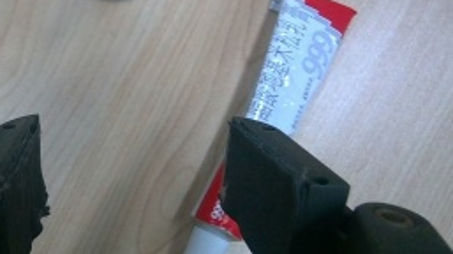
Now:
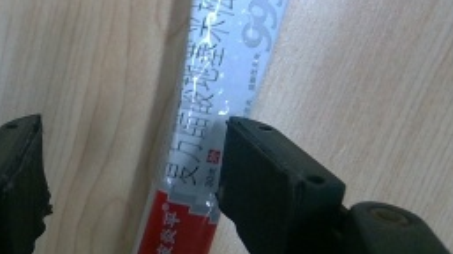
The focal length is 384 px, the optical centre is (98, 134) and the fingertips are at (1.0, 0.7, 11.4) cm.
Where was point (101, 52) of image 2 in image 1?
[200, 62]
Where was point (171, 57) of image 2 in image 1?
[249, 75]
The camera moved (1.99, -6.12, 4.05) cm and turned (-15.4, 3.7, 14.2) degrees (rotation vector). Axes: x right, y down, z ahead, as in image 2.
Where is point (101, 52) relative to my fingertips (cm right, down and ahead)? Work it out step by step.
Same point in image 1: (200, 62)
Lens distortion: small
Corrected for the turn = (200, 62) rotated by (15.4, -3.7, -14.2) degrees = (147, -73)
Parallax in y = -73 - 52 = -125 px
Pixels from centre = -73 - 134 = -207 px
Depth = (focal length * move down - pixels from centre * move ahead) / parallax = (384 * (-6.12) - (-207) * 4.05) / (-125) = (-2350.08 - (-838.35)) / (-125) = -1511.73 / (-125) = 12.1 cm
Right of the camera = (x - centre x) * depth / focal length = (101 - 98) * 12.1 / 384 = 0.1 cm
Down from the camera = (y - centre y) * depth / focal length = (52 - 134) * 12.1 / 384 = -2.6 cm
Offset = (right, down, depth) - fingertips = (0.1, -2.6, 12.1) - (1.0, 0.7, 11.4) = (-0.9, -3.3, 0.7) cm
Is that point where the fingertips would close? no
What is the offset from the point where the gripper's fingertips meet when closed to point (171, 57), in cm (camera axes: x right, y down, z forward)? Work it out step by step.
Same point in image 1: (249, 75)
Lens distortion: small
Corrected for the turn = (249, 75) rotated by (15.4, -3.7, -14.2) degrees = (200, -71)
Parallax in y = -71 - 57 = -128 px
Pixels from centre = -71 - 134 = -205 px
Depth = (focal length * move down - pixels from centre * move ahead) / parallax = (384 * (-6.12) - (-205) * 4.05) / (-128) = (-2350.08 - (-830.25)) / (-128) = -1519.83 / (-128) = 11.9 cm
Right of the camera = (x - centre x) * depth / focal length = (171 - 98) * 11.9 / 384 = 2.3 cm
Down from the camera = (y - centre y) * depth / focal length = (57 - 134) * 11.9 / 384 = -2.4 cm
Offset = (right, down, depth) - fingertips = (2.3, -2.4, 11.9) - (1.0, 0.7, 11.4) = (1.3, -3.1, 0.5) cm
Is that point where the fingertips would close? no
